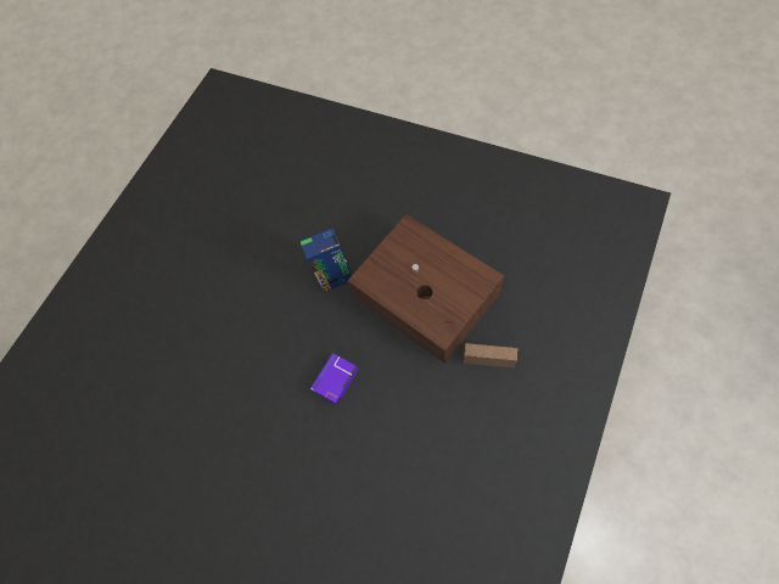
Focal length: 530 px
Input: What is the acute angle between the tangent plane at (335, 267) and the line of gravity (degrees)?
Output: Around 0°.
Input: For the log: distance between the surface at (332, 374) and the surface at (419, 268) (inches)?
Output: Around 8.2 in.
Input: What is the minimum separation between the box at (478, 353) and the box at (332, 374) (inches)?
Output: Around 6.4 in.
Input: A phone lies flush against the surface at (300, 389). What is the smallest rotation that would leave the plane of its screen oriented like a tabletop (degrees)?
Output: Around 0°.
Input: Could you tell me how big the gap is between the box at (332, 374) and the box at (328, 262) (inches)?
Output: Around 4.5 in.
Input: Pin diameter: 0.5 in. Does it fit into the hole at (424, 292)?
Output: Yes.
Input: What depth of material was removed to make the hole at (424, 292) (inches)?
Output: Around 1.7 in.
